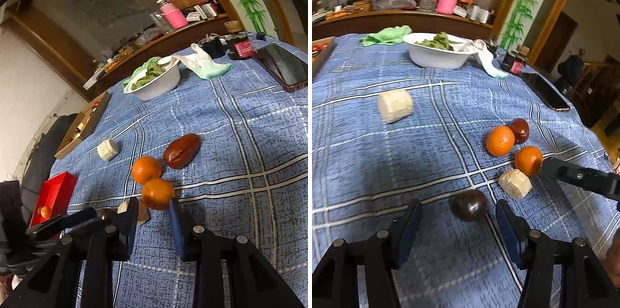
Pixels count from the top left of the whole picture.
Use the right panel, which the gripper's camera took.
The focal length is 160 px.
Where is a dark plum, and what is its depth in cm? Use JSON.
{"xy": [468, 205], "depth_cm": 12.0}
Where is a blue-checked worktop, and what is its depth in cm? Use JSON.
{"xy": [356, 167], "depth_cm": 12.8}
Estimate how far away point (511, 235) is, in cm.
7.8
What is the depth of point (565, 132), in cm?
25.5
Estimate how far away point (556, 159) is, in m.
0.127
